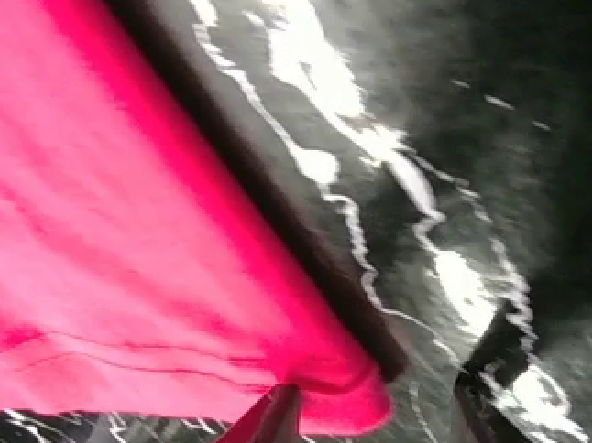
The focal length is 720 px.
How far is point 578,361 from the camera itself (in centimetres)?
11.9

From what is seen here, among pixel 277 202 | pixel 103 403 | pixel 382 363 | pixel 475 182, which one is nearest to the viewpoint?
pixel 475 182

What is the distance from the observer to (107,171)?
0.131m

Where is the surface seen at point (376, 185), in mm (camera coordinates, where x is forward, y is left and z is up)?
(113, -13, 5)

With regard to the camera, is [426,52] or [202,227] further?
[202,227]

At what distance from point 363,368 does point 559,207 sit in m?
0.059

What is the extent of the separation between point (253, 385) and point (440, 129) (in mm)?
84

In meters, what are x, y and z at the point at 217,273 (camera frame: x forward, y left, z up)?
(0.138, 0.015, -0.010)

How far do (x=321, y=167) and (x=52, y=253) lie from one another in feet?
0.243

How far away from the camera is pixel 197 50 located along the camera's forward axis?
111 millimetres

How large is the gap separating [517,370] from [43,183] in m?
0.096

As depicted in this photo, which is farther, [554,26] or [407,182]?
[407,182]

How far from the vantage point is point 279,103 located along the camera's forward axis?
0.362ft

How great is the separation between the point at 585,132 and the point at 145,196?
0.076 metres

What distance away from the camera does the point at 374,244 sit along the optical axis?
0.122 meters

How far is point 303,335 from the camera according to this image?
5.48 inches

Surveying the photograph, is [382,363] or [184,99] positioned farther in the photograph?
[382,363]

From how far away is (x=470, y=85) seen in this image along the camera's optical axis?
93mm

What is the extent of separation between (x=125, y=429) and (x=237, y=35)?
0.174 metres

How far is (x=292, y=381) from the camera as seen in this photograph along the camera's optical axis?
152mm

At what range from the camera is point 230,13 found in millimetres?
103

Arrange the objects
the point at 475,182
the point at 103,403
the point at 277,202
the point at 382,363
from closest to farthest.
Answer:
the point at 475,182
the point at 277,202
the point at 382,363
the point at 103,403

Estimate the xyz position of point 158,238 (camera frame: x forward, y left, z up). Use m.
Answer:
(0.138, 0.025, -0.004)
